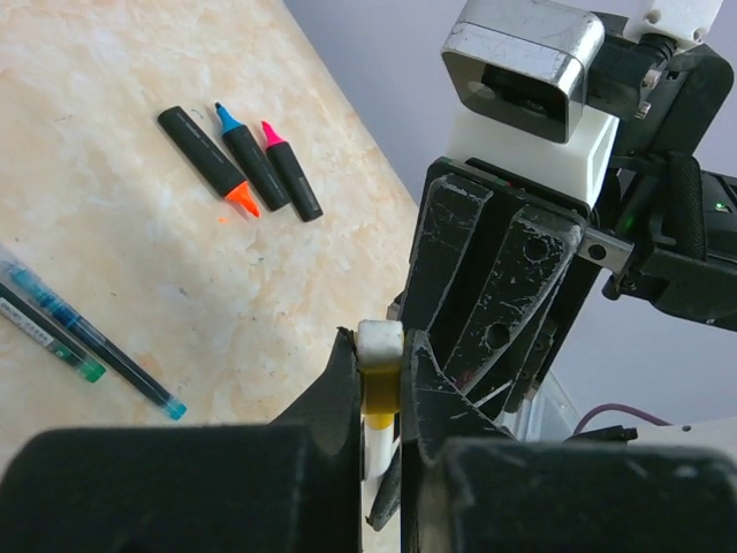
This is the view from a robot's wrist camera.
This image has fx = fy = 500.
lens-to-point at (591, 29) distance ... 13 centimetres
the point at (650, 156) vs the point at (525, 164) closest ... the point at (525, 164)
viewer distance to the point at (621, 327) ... 68 centimetres
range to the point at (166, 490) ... 3 centimetres
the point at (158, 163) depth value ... 36 centimetres
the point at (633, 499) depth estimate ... 3 centimetres
